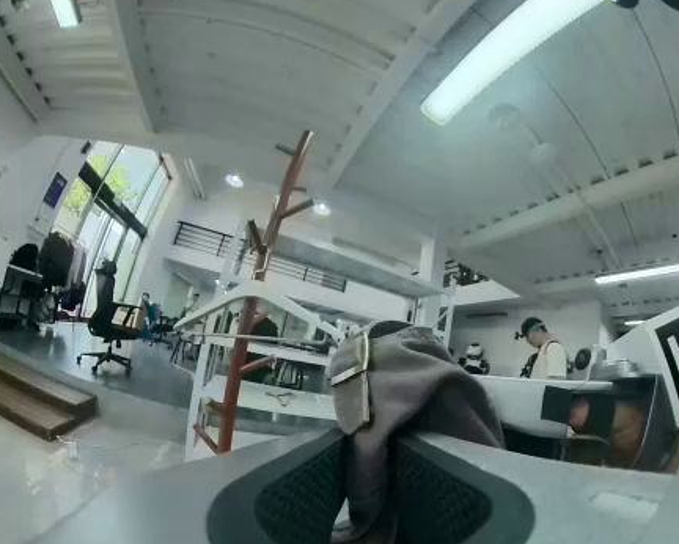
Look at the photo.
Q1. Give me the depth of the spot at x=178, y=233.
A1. 6.380 meters

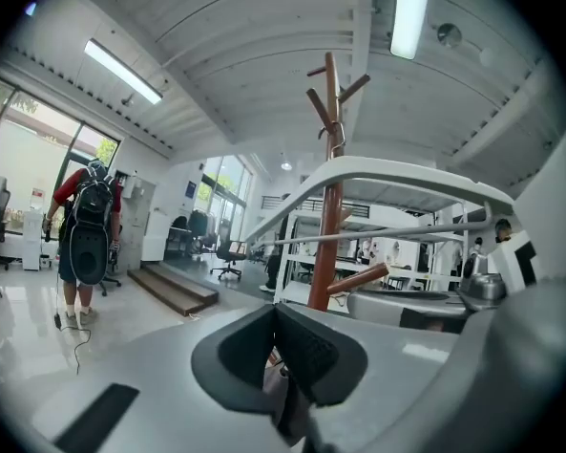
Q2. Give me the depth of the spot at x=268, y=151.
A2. 2.276 meters

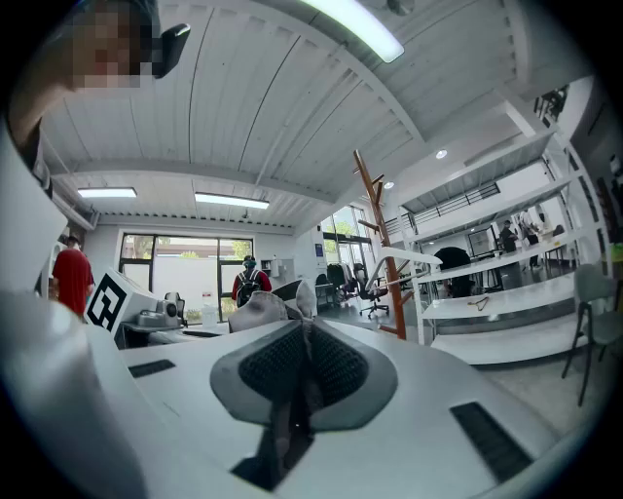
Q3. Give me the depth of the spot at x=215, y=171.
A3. 1.808 meters

